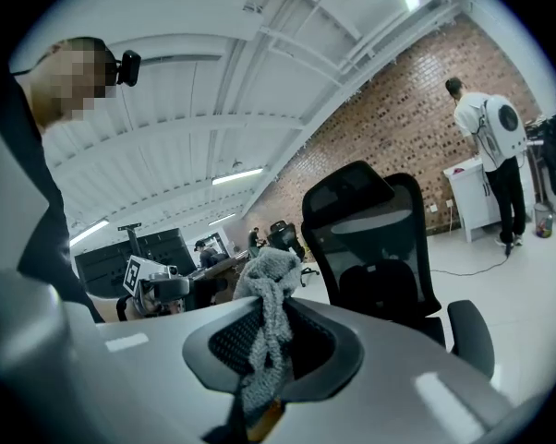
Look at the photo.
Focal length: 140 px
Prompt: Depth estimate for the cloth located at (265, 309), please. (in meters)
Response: 0.088 meters.

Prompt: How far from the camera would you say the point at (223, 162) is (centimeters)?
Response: 270.2 centimeters.

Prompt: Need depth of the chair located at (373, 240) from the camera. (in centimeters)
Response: 45.0 centimeters.

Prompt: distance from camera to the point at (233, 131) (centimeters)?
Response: 204.4 centimeters.

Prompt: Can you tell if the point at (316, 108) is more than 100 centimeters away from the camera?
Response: Yes.

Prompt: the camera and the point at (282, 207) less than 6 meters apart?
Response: Yes.

